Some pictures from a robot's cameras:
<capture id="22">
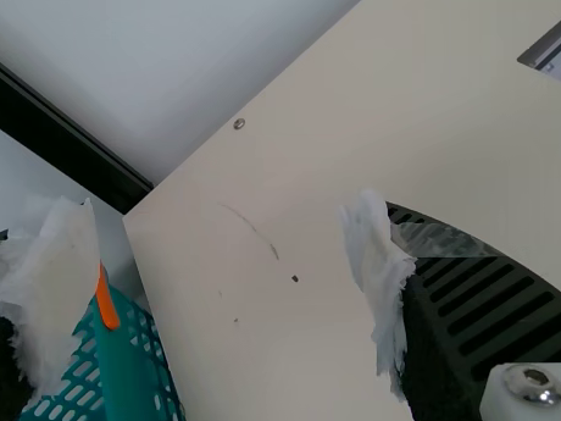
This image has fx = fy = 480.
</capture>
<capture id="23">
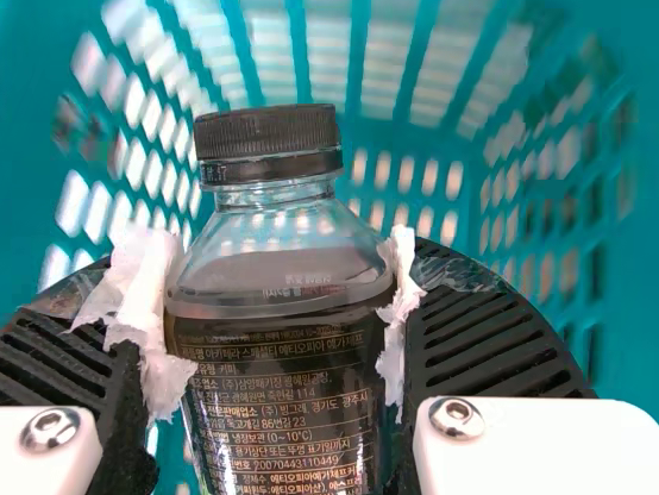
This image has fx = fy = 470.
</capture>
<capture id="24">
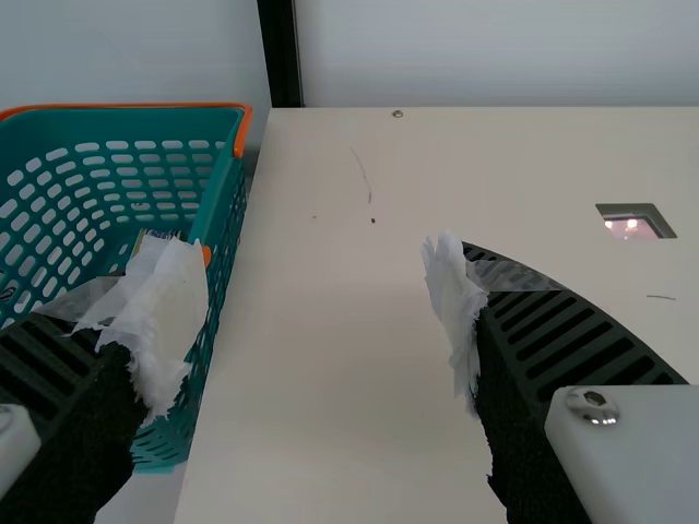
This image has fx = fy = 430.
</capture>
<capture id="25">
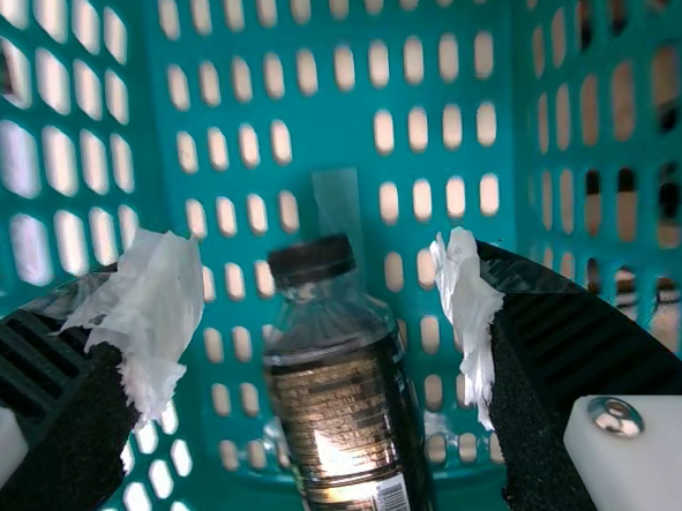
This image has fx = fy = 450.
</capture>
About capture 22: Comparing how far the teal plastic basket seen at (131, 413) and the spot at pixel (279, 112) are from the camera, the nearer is the teal plastic basket seen at (131, 413).
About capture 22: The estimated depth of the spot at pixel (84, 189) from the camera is 55.2 cm.
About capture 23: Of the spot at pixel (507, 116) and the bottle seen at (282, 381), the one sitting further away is the spot at pixel (507, 116).
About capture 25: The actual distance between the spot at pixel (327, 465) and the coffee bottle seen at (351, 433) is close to 1.9 cm.
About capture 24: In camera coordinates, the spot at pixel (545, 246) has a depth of 40.8 cm.
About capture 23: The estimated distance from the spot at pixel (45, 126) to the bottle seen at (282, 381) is 15.9 cm.
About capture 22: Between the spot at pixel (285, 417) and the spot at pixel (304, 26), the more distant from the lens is the spot at pixel (304, 26).
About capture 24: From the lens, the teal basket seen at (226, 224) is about 37.7 cm away.
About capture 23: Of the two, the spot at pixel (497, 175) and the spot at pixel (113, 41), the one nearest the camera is the spot at pixel (113, 41).
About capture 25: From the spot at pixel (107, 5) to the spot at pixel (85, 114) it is 6.2 cm.
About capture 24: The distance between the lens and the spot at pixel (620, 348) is 8.2 cm.
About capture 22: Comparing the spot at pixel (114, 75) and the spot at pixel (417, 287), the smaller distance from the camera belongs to the spot at pixel (417, 287).
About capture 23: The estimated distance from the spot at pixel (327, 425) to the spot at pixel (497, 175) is 24.3 cm.
